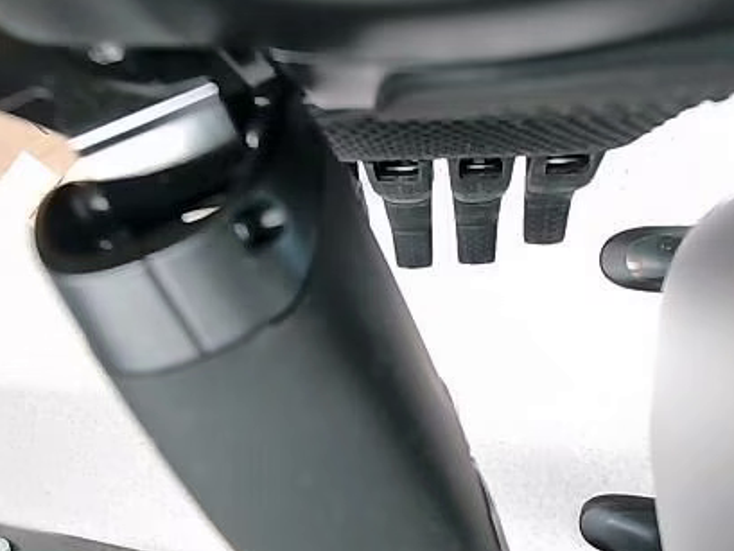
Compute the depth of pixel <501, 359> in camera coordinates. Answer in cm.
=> 54.7 cm.
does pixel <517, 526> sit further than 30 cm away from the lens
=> Yes.
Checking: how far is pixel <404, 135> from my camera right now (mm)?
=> 85 mm.
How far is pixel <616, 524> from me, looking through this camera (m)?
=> 0.482 m.
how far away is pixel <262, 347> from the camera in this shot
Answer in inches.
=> 2.4 in.
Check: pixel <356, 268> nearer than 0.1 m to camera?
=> Yes.
